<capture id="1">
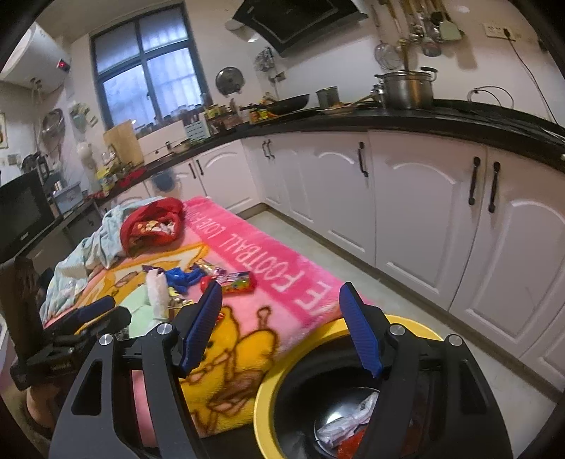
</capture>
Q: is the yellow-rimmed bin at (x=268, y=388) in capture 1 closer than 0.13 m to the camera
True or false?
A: false
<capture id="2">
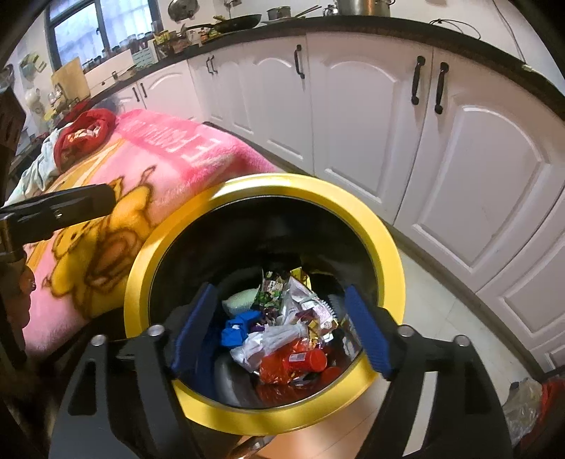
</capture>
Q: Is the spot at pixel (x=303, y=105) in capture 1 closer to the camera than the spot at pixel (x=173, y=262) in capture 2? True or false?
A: false
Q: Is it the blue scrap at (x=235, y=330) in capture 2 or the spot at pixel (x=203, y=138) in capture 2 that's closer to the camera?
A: the spot at pixel (x=203, y=138) in capture 2
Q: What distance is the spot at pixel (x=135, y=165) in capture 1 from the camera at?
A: about 1.7 m
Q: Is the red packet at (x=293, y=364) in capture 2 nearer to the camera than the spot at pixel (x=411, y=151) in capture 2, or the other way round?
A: the red packet at (x=293, y=364) in capture 2
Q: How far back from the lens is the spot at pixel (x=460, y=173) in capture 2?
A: about 0.4 m
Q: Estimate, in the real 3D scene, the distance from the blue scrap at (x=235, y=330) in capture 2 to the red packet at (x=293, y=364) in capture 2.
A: about 0.1 m
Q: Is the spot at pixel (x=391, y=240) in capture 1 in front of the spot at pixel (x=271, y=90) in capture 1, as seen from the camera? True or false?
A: true
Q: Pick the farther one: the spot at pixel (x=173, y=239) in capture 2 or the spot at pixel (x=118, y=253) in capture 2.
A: the spot at pixel (x=173, y=239) in capture 2
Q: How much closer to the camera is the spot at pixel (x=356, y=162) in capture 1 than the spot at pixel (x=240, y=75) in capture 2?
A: 0.1 m
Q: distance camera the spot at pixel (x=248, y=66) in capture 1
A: about 1.8 m
